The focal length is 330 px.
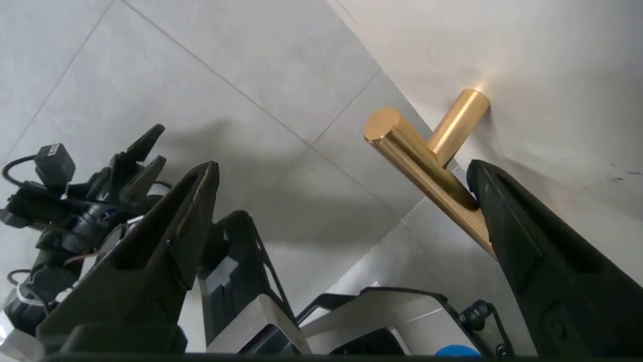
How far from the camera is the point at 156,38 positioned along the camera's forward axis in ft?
1.557

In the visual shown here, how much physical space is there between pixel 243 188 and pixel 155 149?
183 mm

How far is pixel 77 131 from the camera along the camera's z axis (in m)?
0.520

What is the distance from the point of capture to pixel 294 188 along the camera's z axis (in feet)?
2.360

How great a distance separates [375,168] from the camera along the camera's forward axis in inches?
29.70

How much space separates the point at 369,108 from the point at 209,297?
1.498ft

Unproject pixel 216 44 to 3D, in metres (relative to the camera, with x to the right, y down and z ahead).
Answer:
(-0.159, -0.209, 0.502)

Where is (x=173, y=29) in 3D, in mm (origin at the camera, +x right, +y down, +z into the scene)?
(-212, -219, 472)

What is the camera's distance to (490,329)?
0.493m

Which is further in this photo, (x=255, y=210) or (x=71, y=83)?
(x=255, y=210)

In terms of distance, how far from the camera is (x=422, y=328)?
52.1 cm

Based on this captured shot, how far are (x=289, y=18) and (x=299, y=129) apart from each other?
198mm

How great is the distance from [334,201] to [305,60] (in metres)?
0.341

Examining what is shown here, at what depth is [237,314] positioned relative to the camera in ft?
1.572

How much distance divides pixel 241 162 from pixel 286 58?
216 mm

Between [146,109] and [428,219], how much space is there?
2.227ft

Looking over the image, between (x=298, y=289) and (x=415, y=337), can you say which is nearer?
(x=415, y=337)

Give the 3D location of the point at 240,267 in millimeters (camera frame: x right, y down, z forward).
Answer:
(-129, 143, 535)

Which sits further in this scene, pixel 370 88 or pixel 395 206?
pixel 395 206

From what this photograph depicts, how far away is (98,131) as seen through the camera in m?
0.529

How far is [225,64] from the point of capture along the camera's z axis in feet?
1.716
